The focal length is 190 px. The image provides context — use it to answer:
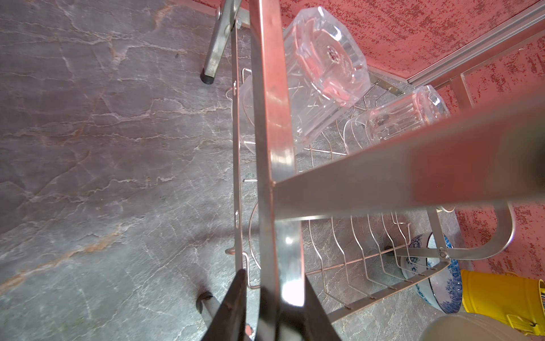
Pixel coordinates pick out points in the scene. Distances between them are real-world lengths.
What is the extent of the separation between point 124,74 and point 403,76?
726 millimetres

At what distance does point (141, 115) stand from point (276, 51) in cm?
16.5

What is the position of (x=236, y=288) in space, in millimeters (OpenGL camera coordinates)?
(-14, -46, -79)

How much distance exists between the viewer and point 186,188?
0.195 m

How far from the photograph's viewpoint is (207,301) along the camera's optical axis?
17.7 cm

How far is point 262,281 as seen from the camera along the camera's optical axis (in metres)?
0.072

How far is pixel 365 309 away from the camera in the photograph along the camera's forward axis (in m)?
0.282

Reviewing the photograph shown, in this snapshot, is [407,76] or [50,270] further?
[407,76]

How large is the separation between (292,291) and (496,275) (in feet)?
2.054

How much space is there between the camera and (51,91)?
0.159 meters

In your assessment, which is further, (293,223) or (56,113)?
(56,113)

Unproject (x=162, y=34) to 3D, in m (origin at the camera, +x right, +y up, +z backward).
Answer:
(-0.123, 0.144, -0.219)

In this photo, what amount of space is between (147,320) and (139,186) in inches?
4.13

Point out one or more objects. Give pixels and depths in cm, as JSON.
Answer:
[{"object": "blue-floral bowl", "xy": [439, 283], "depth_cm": 31.8}]

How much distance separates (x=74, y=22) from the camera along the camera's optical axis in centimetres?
17.9

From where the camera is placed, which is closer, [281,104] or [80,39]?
[281,104]

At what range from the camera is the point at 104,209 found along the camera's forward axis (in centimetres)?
15.9

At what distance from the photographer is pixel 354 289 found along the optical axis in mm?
279
